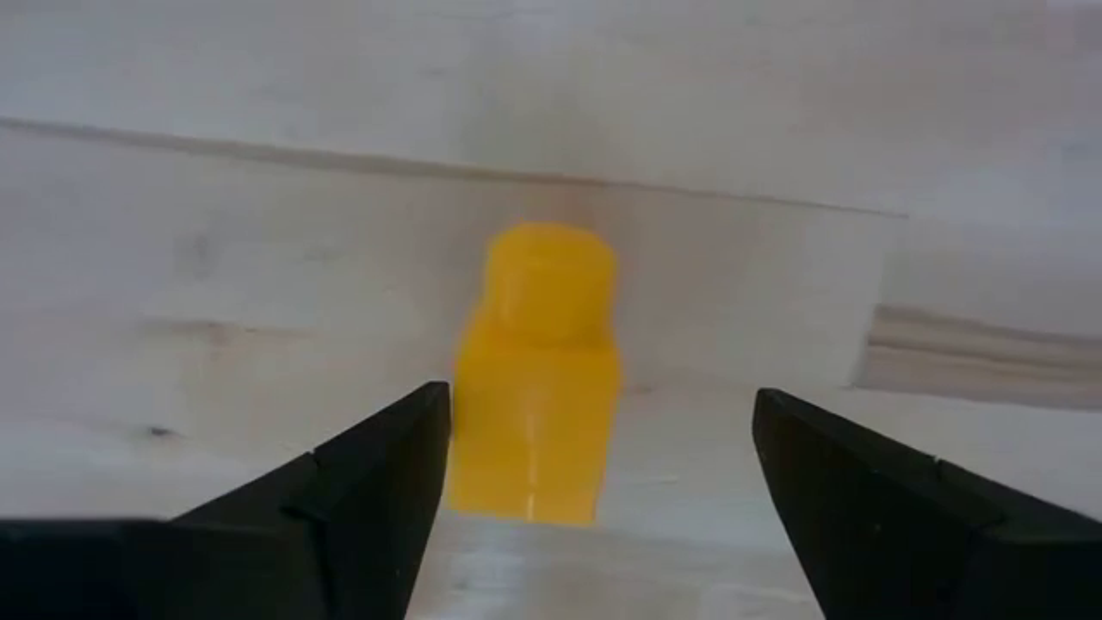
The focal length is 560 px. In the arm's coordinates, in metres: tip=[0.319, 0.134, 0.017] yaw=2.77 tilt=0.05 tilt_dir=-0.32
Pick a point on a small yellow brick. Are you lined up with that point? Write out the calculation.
Small yellow brick: at (543, 369)
Spot straight below the gripper: (605, 402)
Error right in the image ~ -0.012 m
Error up in the image ~ 0.007 m
Image right, in the arm's axes = (cos(yaw), sin(yaw)) = (cos(2.77), sin(2.77)) = (-0.932, 0.363)
Image up, in the arm's axes = (-sin(yaw), cos(yaw)) = (-0.363, -0.932)
Move = error right * image right + error up * image up = -0.012 * (-0.932, 0.363) + 0.007 * (-0.363, -0.932) = (0.009, -0.011) m
New position = tip + move = (0.319, 0.134) + (0.009, -0.011) = (0.328, 0.123) m
Distance to move = sqrt(0.009**2 + (-0.011)**2) = 0.014 m
Lined up (within 0.02 m)? 0.014 < 0.02, so yes
